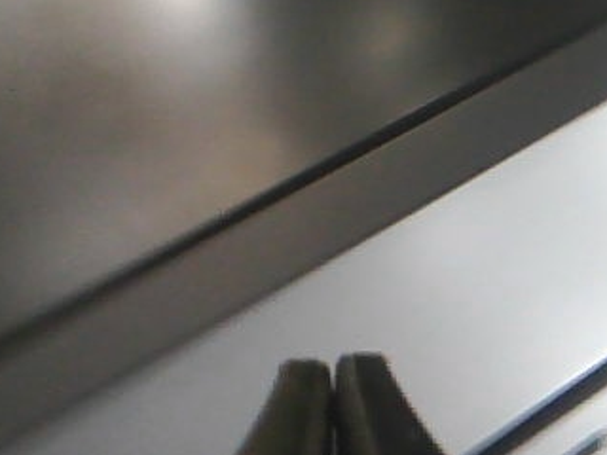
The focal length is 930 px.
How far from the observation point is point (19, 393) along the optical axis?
23.34 inches

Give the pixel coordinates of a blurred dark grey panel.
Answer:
(124, 57)

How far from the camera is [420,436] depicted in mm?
93

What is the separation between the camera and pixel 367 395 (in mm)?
103

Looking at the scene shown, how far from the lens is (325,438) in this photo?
0.094m

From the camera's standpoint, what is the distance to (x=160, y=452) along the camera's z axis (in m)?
0.660

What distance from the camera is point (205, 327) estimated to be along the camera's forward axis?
607mm

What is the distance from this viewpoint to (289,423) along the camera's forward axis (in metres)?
0.096

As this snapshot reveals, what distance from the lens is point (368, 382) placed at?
0.107 meters
